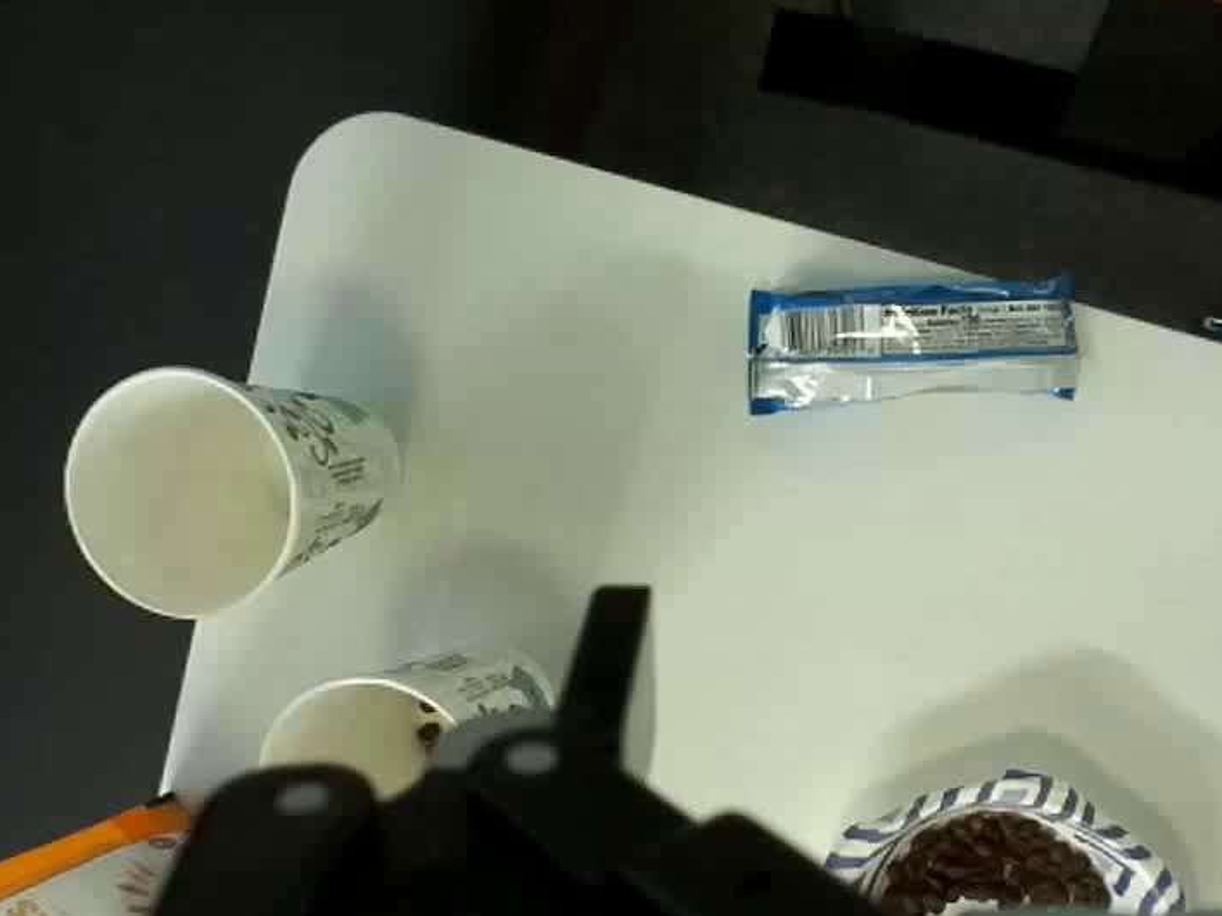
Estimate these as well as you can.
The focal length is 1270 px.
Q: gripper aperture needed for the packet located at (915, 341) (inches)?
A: Somewhere near 1.7 inches.
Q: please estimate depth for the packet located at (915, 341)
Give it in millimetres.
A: Depth: 481 millimetres.
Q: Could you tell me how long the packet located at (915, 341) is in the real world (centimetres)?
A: I'd guess 12.8 centimetres.
